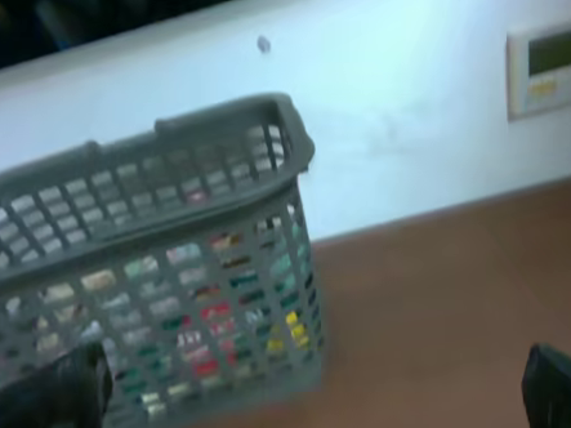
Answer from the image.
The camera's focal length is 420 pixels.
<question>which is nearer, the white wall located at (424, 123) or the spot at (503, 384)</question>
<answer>the spot at (503, 384)</answer>
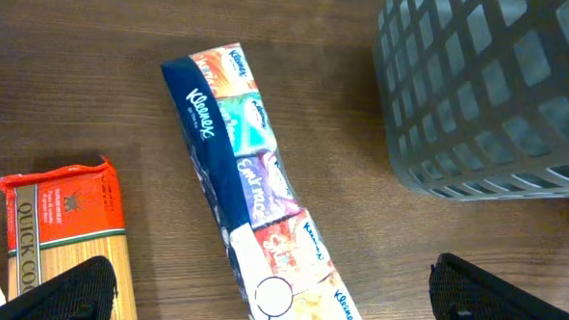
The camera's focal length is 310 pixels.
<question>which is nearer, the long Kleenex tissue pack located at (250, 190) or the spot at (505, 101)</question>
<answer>the spot at (505, 101)</answer>
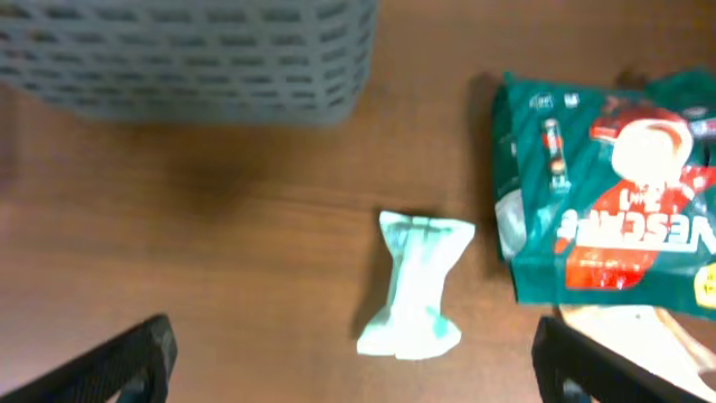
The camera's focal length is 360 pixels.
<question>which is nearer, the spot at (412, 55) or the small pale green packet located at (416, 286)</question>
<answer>the small pale green packet located at (416, 286)</answer>
